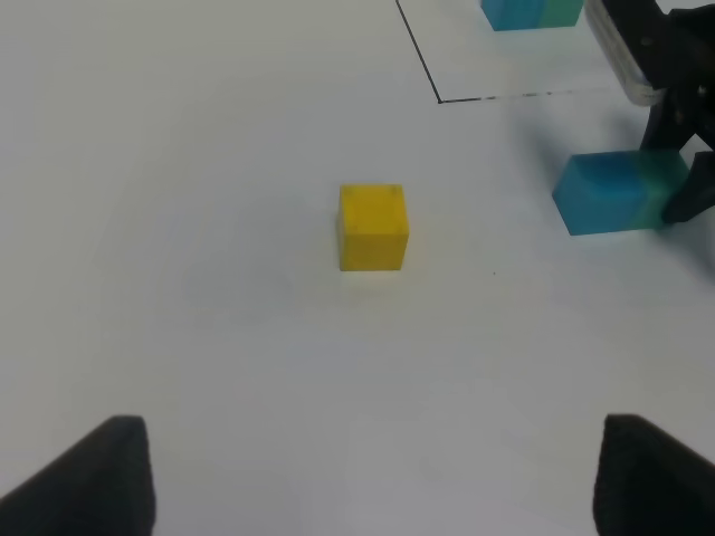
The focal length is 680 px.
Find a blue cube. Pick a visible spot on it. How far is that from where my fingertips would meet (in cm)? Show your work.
Where the fingertips would meet: at (382, 437), depth ≈ 12.4 cm
Blue cube: at (609, 192), depth ≈ 44.7 cm
Forward = object depth - fingertip depth = 44.7 - 12.4 = 32.3 cm
Right of the fingertips ≈ 15.8 cm
Down from the fingertips ≈ -8.2 cm
Distance = √(forward² + right² + down²) = √(32.3² + 15.8² + (-8.2)²) = 36.9 cm
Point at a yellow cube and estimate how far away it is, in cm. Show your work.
Position in the image: (373, 228)
Edge pixels: (373, 184), (373, 269)
Apparent size = 269 - 184 = 85 px
Real size ≈ 5.4 cm
Depth = focal length × real size / apparent size = 680 × 5.4 / 85 = 43.2 cm
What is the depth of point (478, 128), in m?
0.533
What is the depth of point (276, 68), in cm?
55.9
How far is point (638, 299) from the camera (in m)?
0.445
